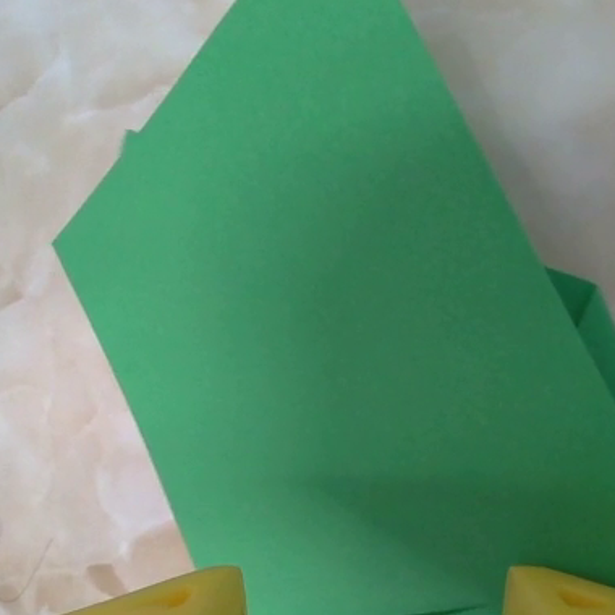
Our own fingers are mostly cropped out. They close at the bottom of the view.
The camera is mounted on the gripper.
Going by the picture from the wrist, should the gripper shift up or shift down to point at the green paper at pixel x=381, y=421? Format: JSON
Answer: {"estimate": "up"}
